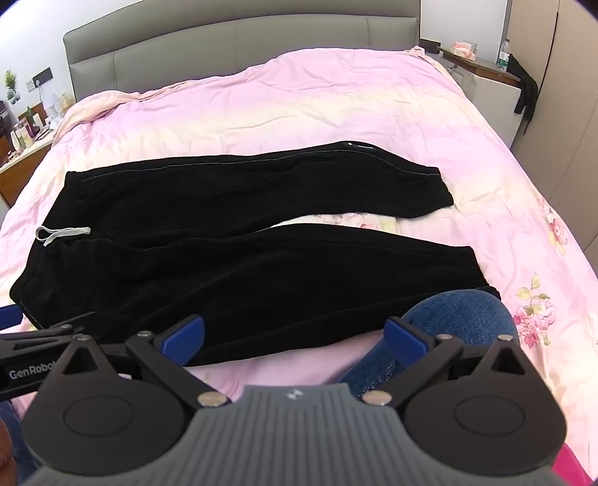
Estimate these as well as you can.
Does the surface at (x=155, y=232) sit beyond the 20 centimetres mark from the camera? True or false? True.
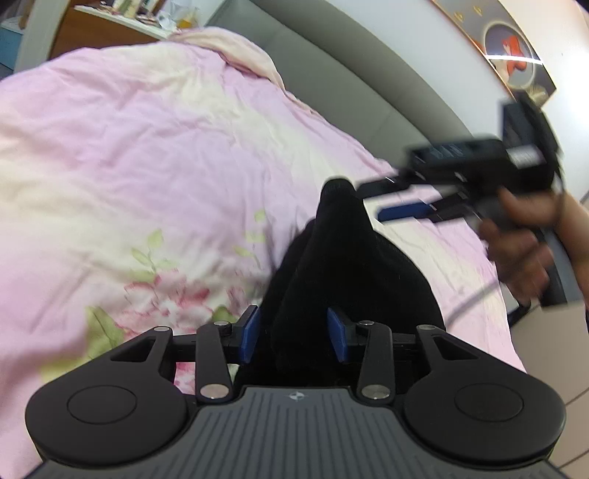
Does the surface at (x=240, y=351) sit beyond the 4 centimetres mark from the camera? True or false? True.
